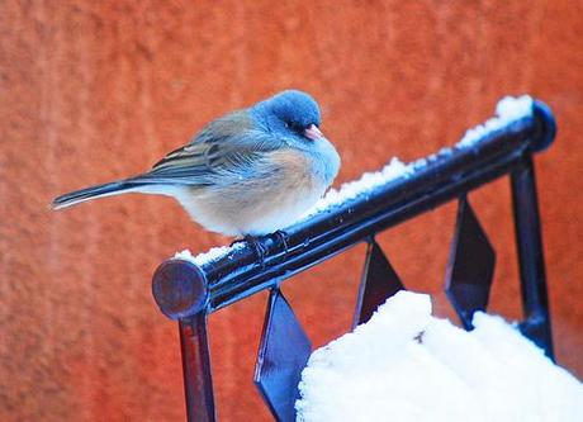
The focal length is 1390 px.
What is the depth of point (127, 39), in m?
0.937
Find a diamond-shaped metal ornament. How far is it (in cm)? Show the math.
Position in the image: (469, 265)
Opposite edges: (467, 199), (469, 328)
Span in the image = √((469 − 467)² + (328 − 199)²) = 129 px
Actual span ≈ 6.7 cm
Depth = focal length × actual span ÷ span in the image = 1390 × 6.7 ÷ 129 = 72.2 cm
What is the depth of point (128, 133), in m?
0.955
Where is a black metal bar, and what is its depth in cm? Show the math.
Position in the image: (358, 227)
Opposite edges: (167, 314), (551, 140)
Span in the image = √((551 − 167)² + (314 − 140)²) = 422 px
Actual span ≈ 20.1 cm
Depth = focal length × actual span ÷ span in the image = 1390 × 20.1 ÷ 422 = 66.2 cm
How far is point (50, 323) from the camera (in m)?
0.950
